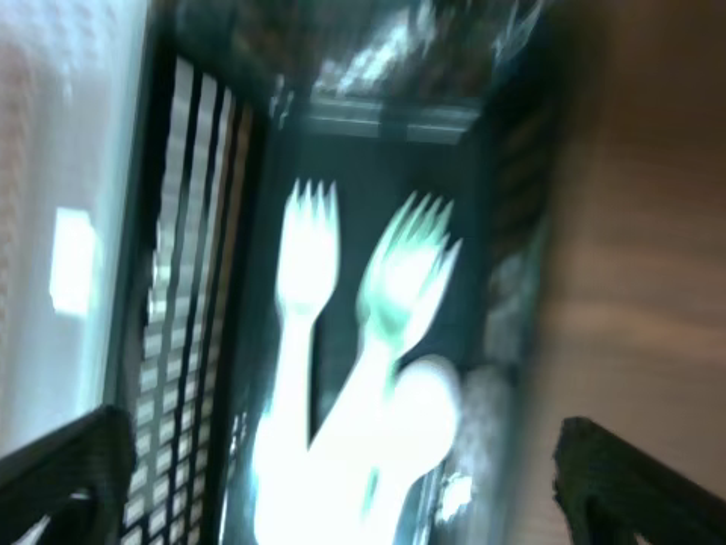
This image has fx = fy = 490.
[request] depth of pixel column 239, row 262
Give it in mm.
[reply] 223 millimetres
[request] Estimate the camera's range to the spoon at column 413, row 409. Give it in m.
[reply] 0.220 metres
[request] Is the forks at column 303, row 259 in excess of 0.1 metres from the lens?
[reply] Yes
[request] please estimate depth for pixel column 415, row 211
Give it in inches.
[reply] 8.7 inches
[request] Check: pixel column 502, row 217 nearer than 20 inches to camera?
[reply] Yes
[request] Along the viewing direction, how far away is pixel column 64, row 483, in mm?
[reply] 72 millimetres
